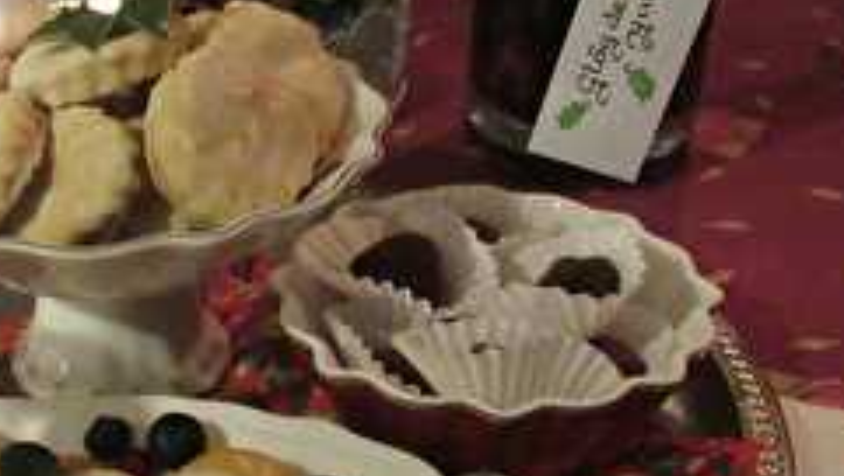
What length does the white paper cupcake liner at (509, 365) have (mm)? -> 70 mm
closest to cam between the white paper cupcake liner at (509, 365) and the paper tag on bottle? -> The white paper cupcake liner
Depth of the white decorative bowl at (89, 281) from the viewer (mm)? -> 485 mm
